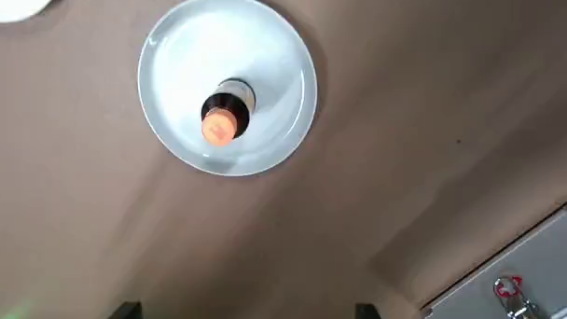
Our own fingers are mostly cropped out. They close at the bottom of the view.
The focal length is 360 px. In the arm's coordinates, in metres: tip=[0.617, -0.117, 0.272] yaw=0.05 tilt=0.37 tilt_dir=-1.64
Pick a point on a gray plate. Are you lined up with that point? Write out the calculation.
Gray plate: pixel (269, 65)
Spot straight below the gripper: (276, 119)
Error right in the image ≈ -0.007 m
Error up in the image ≈ 0.056 m
Image right, in the arm's axes = (cos(yaw), sin(yaw)) = (cos(0.05), sin(0.05)) = (0.999, 0.050)
Image up, in the arm's axes = (-sin(yaw), cos(yaw)) = (-0.050, 0.999)
Move = error right · image right + error up · image up = -0.007 · (0.999, 0.050) + 0.056 · (-0.050, 0.999) = (-0.010, 0.056) m
Goal = tip + move = (0.617, -0.117) + (-0.010, 0.056) = (0.607, -0.061) m
Length of the move = √((-0.010)² + 0.056²) = 0.057 m
Lined up (within 0.02 m)? 0.057 ≥ 0.02, so no
